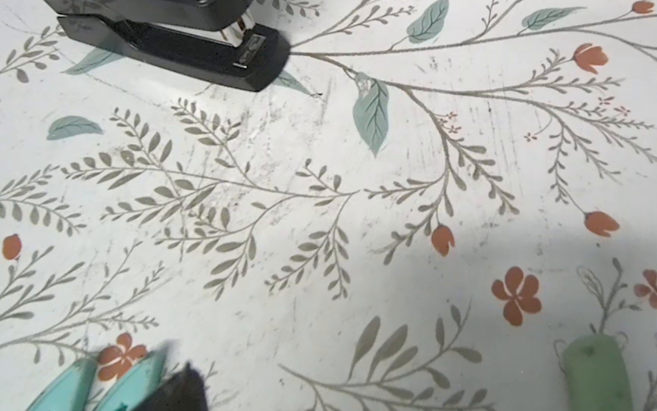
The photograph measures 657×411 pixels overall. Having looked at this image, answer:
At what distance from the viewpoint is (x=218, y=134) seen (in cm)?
22.6

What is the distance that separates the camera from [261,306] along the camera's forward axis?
0.188 m

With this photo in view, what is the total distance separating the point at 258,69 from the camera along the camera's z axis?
22.7cm

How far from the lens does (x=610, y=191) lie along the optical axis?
0.569 ft

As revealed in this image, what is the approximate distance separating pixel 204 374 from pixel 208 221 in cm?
5.0

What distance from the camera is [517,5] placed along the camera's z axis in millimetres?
222

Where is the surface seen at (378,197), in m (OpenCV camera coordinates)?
(0.020, -0.003, 0.196)

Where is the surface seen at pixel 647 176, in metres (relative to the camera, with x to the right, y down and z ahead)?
(0.120, -0.008, 0.172)

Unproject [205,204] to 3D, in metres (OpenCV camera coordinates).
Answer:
(-0.043, -0.002, 0.212)

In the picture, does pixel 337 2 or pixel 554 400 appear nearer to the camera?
pixel 554 400

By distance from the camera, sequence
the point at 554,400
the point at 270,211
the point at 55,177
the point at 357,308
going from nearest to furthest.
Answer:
the point at 554,400
the point at 357,308
the point at 270,211
the point at 55,177

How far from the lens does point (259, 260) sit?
0.196 metres

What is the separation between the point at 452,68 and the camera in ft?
0.703

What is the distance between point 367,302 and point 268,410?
0.130 ft

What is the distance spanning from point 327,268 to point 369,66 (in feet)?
0.283

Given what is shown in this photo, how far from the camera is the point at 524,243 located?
0.572 feet

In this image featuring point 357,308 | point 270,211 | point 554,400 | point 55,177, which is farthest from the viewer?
point 55,177

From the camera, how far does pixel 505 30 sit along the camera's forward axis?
0.217 metres

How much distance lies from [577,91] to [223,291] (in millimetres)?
153

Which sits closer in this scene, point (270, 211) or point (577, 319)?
point (577, 319)

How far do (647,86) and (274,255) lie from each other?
0.163 m

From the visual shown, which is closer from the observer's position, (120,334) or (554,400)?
(554,400)

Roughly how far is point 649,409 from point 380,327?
0.279 feet
